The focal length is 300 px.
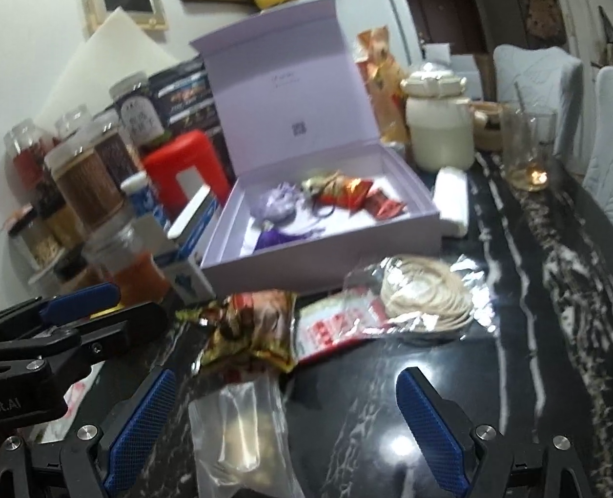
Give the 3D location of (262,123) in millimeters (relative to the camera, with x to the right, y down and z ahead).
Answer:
(-63, -189, 419)

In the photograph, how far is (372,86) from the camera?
1.302ft

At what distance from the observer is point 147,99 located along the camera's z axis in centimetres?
32.2

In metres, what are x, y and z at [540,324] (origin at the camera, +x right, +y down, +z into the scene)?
(0.188, 0.052, 0.181)

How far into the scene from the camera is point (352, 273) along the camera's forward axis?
0.255 m

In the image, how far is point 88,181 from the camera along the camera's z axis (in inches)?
9.82

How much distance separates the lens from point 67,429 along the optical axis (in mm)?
202

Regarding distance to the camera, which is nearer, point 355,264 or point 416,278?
point 416,278

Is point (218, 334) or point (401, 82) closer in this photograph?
point (218, 334)

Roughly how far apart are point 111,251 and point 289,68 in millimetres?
352

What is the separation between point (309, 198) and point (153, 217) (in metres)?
0.223

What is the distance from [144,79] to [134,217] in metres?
0.196

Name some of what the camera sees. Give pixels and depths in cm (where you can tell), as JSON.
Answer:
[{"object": "clear zip bag", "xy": [244, 434]}, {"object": "purple tasselled sachet", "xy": [278, 205], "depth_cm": 38.5}, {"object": "open lilac box", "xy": [327, 270], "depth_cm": 26.5}, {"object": "red-and-white packet", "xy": [332, 329], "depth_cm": 22.8}]

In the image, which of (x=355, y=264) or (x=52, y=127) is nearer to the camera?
(x=355, y=264)

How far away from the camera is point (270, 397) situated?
17.5 centimetres

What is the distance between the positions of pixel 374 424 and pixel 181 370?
178 mm

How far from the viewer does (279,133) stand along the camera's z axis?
1.378 ft

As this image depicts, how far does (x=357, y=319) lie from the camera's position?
0.757 feet
